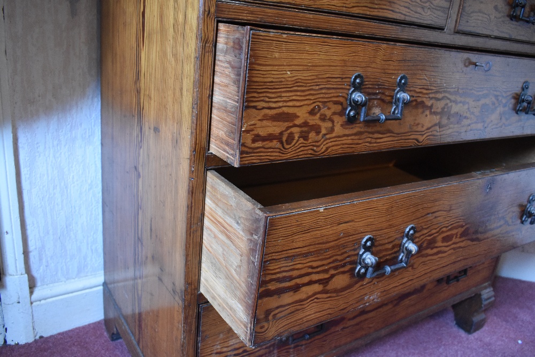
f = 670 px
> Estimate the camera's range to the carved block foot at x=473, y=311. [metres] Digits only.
1.78
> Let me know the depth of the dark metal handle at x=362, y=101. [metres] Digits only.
1.14
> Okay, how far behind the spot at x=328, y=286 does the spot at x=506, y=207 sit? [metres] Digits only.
0.25
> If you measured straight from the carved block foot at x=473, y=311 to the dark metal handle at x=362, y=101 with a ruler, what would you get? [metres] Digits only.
0.90
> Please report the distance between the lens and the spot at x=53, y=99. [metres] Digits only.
1.46
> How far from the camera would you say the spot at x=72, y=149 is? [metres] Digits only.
1.52
